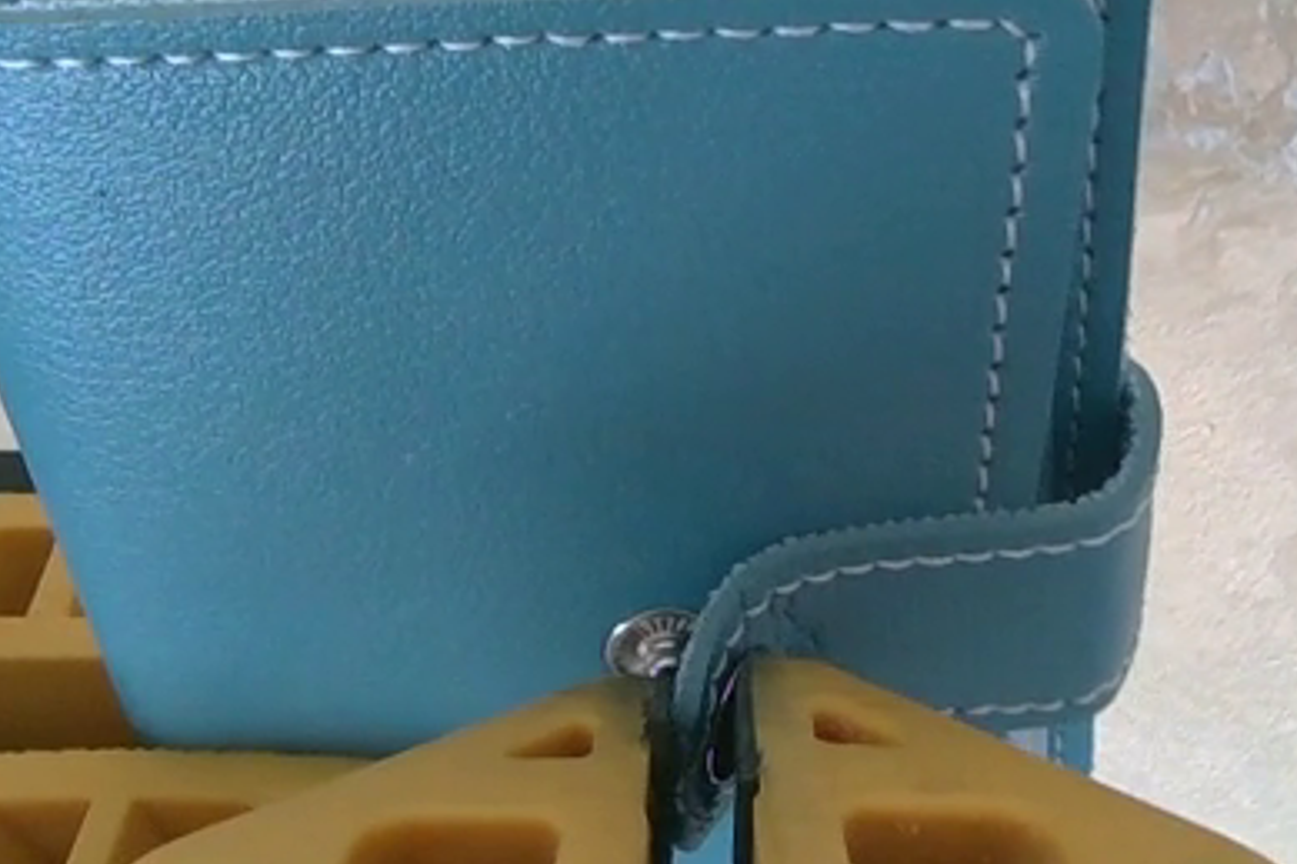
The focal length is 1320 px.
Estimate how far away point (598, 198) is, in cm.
7.3
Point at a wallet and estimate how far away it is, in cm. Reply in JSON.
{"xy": [458, 321], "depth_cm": 7.9}
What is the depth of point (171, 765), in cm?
10.3
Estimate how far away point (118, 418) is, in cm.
8.4
